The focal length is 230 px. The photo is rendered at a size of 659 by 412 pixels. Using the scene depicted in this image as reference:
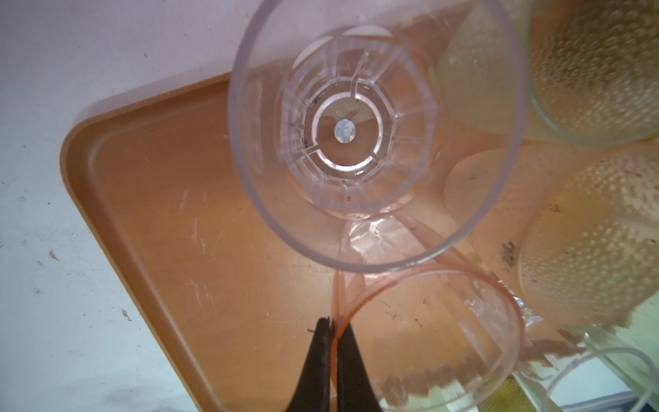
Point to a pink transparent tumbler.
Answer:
(427, 338)

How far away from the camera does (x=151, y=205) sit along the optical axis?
0.516ft

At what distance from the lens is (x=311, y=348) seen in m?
0.076

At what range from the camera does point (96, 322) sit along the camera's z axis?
0.186m

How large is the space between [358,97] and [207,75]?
0.304ft

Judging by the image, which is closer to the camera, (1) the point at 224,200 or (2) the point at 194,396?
(1) the point at 224,200

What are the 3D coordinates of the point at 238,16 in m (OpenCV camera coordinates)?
(-0.053, -0.100, 0.132)

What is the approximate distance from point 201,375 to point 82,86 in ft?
0.717

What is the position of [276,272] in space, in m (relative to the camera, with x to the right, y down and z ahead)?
(-0.042, 0.050, 0.176)

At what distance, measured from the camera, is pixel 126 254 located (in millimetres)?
164

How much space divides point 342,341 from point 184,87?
14.5 centimetres

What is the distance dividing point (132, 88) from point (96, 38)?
0.028 metres

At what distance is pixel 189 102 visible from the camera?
0.461ft

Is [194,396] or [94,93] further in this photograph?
[194,396]

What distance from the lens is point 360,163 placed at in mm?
156

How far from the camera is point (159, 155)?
14.9 cm

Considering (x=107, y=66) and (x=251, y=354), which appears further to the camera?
(x=251, y=354)

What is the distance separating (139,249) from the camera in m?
0.166
